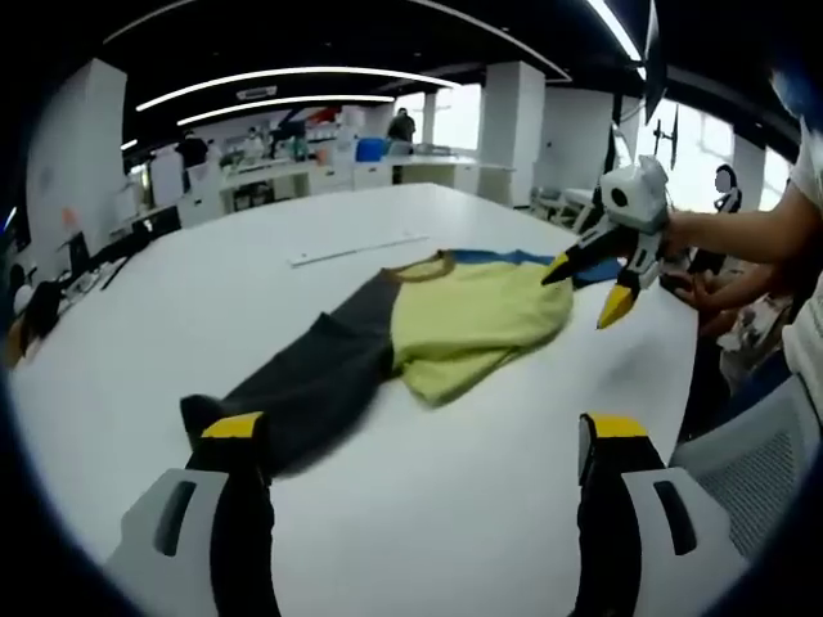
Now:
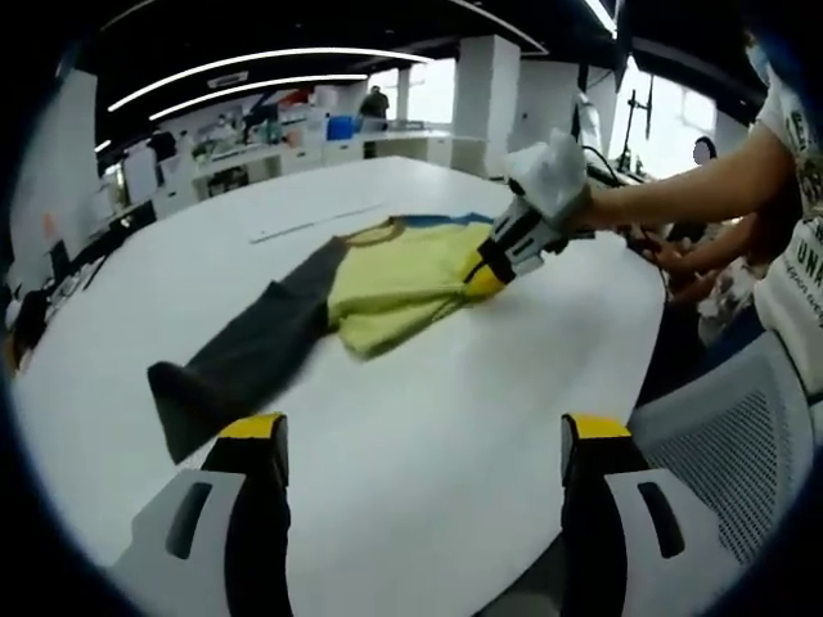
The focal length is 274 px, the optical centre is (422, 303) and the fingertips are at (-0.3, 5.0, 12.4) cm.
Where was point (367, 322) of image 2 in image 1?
[434, 368]
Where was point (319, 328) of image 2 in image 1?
[382, 372]
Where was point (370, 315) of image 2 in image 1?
[438, 362]
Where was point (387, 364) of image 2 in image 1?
[455, 412]
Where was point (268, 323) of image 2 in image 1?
[322, 361]
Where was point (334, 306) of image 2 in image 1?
[401, 350]
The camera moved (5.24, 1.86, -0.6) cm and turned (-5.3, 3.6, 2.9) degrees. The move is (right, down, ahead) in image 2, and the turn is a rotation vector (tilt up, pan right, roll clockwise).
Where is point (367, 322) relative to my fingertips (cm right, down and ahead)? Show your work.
Same point in image 1: (434, 368)
Lens distortion: small
With the camera's turn undone = (434, 368) rotated by (5.3, -3.6, -2.9) degrees = (419, 341)
Shift in x = 419 - 367 = 52 px
Pixels from centre = 419 - 422 = -3 px
Depth = (focal length * move right - pixels from centre * move ahead) / shift = (274 * 5.24 - (-3) * (-0.6)) / 52 = (1435.76 - 1.8) / 52 = 1433.96 / 52 = 27.6 cm
Right of the camera = (x - centre x) * depth / focal length = (367 - 422) * 27.6 / 274 = -5.5 cm
Down from the camera = (y - centre y) * depth / focal length = (322 - 303) * 27.6 / 274 = 1.9 cm
From the fingertips = (right, down, depth) - fingertips = (-5.5, 1.9, 27.6) - (-0.3, 5.0, 12.4) = (-5.2, -3.1, 15.2) cm
Between the fingers? no
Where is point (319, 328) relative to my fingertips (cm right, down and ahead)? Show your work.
Same point in image 1: (382, 372)
Lens distortion: too large to triangulate
Depth: about 26.1 cm
Right of the camera: about -10.4 cm
Down from the camera: about 2.5 cm
From the fingertips = (right, down, depth) - fingertips = (-10.4, 2.5, 26.1) - (-0.3, 5.0, 12.4) = (-10.1, -2.5, 13.7) cm
Between the fingers? no
